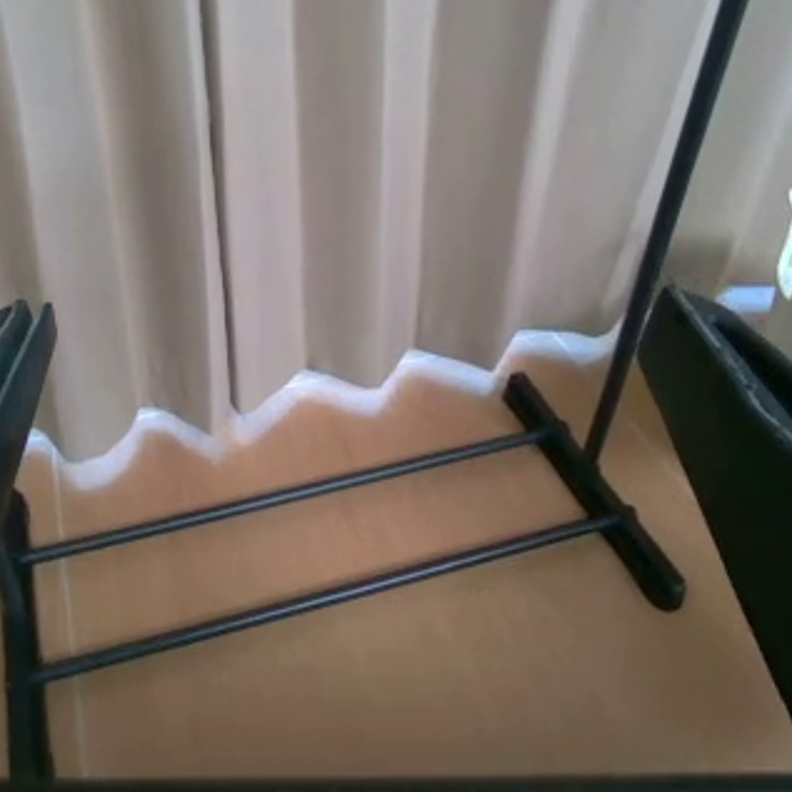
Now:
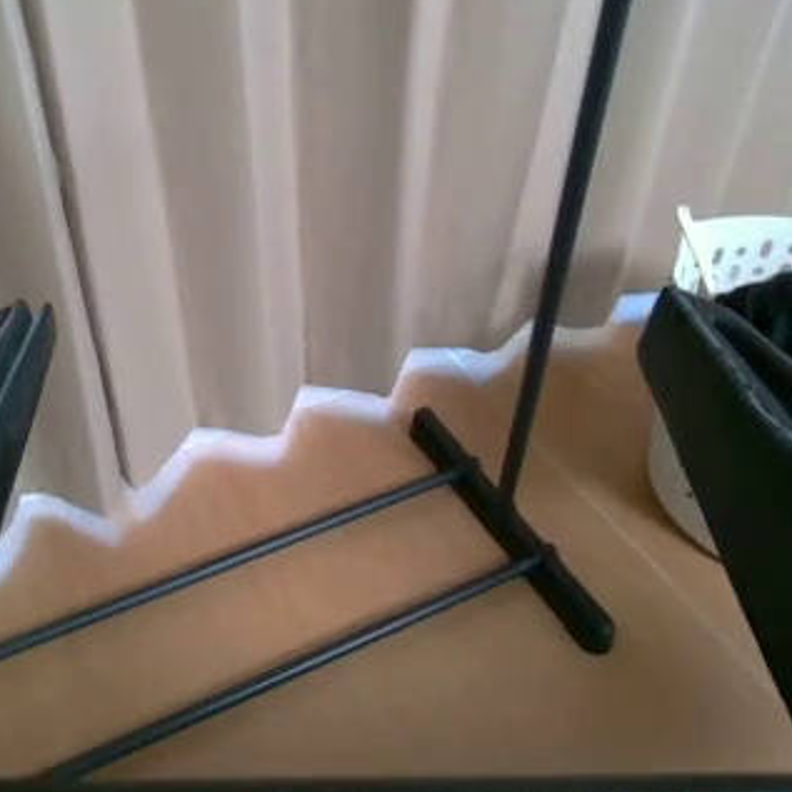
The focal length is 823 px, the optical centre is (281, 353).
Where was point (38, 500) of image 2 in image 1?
[155, 417]
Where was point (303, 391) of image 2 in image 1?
[409, 353]
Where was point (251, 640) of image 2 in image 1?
[335, 558]
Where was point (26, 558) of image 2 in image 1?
[140, 463]
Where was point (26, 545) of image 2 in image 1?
[141, 453]
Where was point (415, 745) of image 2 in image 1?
[480, 666]
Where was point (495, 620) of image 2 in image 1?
[569, 568]
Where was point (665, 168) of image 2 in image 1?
[783, 159]
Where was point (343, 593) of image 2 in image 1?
[425, 528]
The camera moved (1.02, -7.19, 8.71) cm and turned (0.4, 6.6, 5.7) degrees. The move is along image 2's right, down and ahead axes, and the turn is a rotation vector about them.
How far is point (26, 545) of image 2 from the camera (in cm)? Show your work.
Match in image 1: (141, 453)
Lens distortion: small
Without the rotation = (141, 453) rotated by (-0.4, -6.6, -5.7) degrees = (52, 480)
Parallax in y = 480 - 545 = -65 px
Pixels from centre = 480 - 353 = 127 px
Depth = (focal length × move down - pixels from centre × move ahead) / parallax = (823 × (-7.19) - 127 × 8.71) / (-65) = (-5917.37 - 1106.17) / (-65) = -7023.54 / (-65) = 108.1 cm
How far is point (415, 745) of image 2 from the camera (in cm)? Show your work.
Match in image 1: (480, 666)
Lens distortion: small
Without the rotation = (480, 666) rotated by (-0.4, -6.6, -5.7) degrees = (412, 649)
Parallax in y = 649 - 745 = -96 px
Pixels from centre = 649 - 353 = 296 px
Depth = (focal length × move down - pixels from centre × move ahead) / parallax = (823 × (-7.19) - 296 × 8.71) / (-96) = (-5917.37 - 2578.16) / (-96) = -8495.53 / (-96) = 88.5 cm
